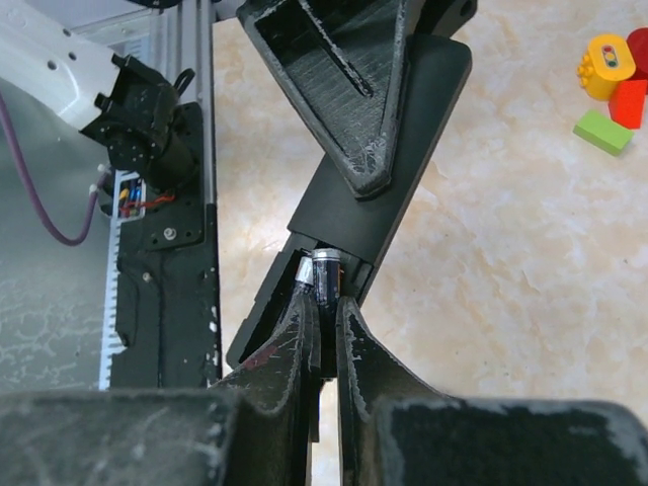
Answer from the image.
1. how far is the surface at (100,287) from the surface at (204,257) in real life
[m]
0.124
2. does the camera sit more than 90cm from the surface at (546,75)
No.
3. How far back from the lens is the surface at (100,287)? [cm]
49.8
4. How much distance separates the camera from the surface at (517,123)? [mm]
471
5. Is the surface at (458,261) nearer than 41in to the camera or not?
Yes.
